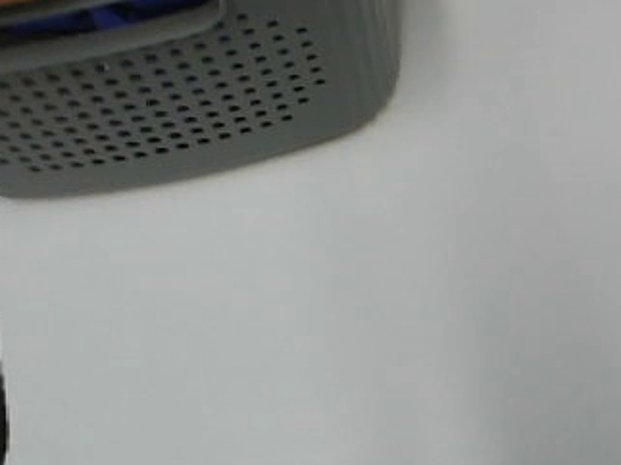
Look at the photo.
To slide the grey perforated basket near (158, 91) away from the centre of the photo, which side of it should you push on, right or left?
Right.

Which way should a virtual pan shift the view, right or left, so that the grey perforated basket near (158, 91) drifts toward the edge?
Right.

